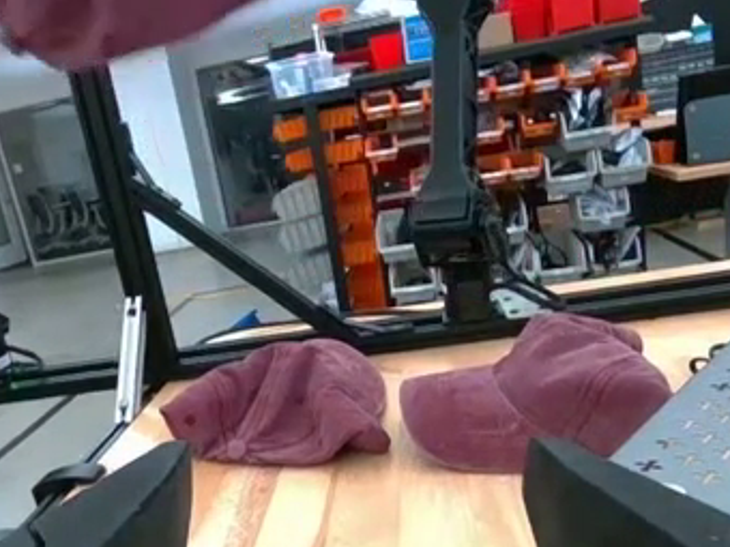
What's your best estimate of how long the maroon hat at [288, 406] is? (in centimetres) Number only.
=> 19.2
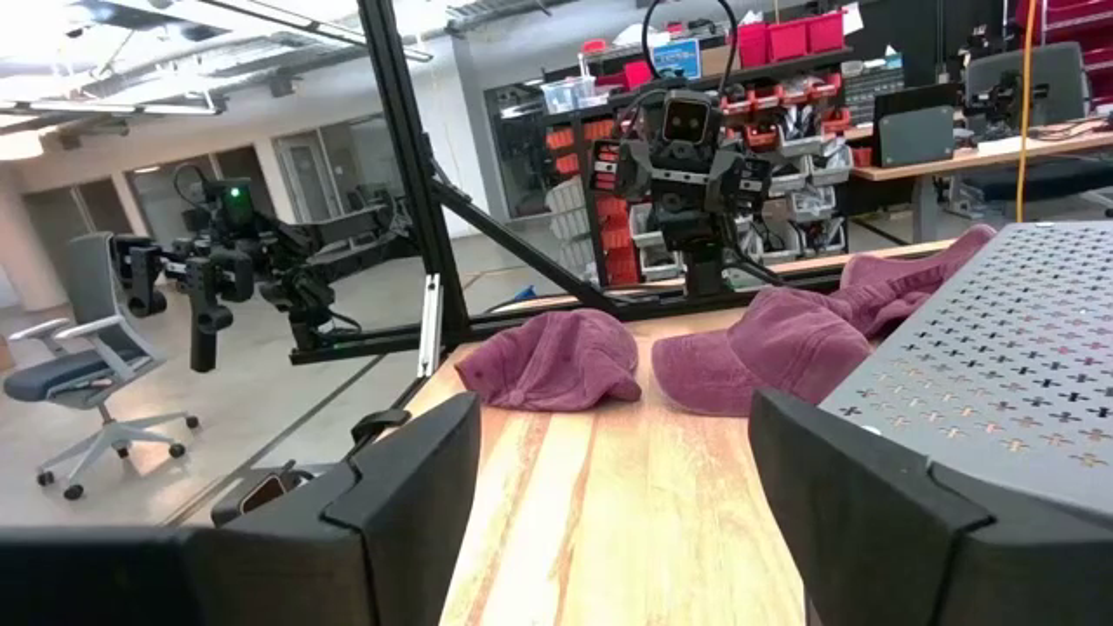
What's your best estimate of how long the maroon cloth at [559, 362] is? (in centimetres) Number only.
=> 19.2
